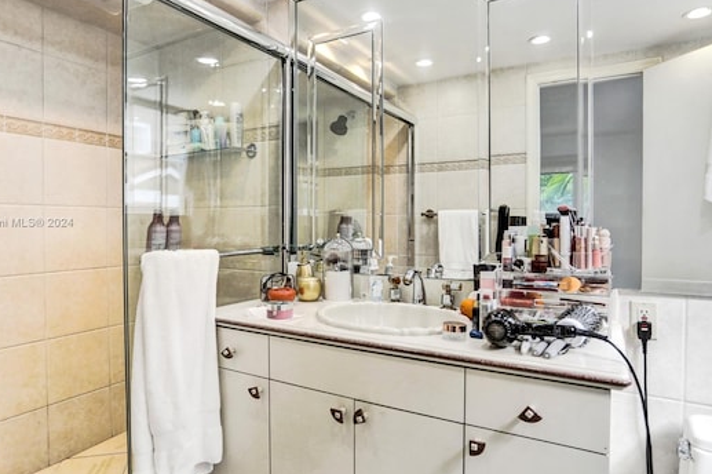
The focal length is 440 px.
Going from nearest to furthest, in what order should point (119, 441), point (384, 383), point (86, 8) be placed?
point (384, 383)
point (86, 8)
point (119, 441)

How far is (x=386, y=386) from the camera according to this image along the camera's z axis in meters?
1.29

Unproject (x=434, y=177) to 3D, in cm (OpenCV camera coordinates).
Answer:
(32, -25, 182)

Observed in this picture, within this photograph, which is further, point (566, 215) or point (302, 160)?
point (302, 160)

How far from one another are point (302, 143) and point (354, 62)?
1.46 feet

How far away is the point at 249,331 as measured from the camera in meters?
1.54

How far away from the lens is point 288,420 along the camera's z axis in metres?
1.46

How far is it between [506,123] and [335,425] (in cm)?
121

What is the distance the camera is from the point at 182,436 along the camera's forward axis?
1476 millimetres

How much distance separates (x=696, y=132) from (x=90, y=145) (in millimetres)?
2507

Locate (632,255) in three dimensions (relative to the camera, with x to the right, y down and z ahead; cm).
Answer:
(93, 6, 154)

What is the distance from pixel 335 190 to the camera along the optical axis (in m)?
2.07

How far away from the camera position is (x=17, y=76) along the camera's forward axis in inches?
71.5

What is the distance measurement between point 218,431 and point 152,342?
411 millimetres

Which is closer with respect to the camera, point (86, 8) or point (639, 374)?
point (639, 374)

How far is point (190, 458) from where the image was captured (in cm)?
149

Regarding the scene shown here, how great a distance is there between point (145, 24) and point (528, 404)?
1.68m

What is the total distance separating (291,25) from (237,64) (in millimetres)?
364

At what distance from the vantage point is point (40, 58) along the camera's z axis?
191 cm

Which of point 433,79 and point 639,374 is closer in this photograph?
point 639,374

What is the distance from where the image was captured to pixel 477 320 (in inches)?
54.1

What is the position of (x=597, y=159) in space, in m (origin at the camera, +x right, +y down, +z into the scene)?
(0.82, -0.27, 1.55)

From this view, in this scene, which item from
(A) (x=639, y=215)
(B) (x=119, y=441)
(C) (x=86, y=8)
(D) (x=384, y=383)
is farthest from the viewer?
(B) (x=119, y=441)
